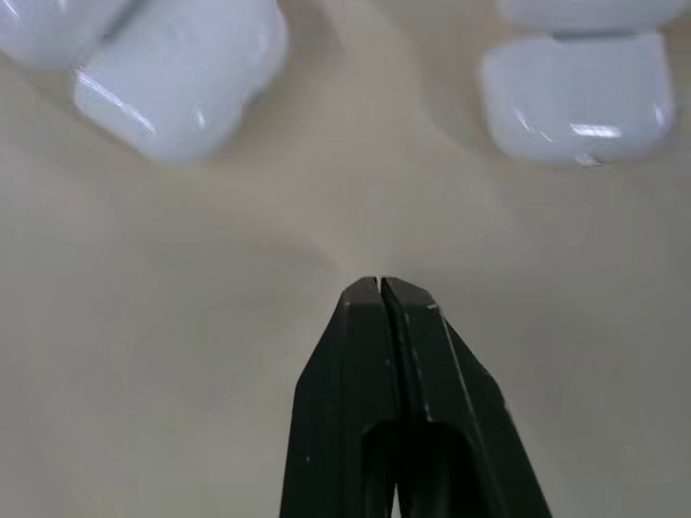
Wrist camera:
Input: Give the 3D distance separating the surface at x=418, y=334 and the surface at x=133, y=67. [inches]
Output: roughly 3.5 inches
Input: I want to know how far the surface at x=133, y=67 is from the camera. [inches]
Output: roughly 3.9 inches
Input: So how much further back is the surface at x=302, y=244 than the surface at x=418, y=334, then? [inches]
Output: roughly 1.6 inches
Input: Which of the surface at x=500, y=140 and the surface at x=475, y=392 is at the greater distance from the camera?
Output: the surface at x=500, y=140
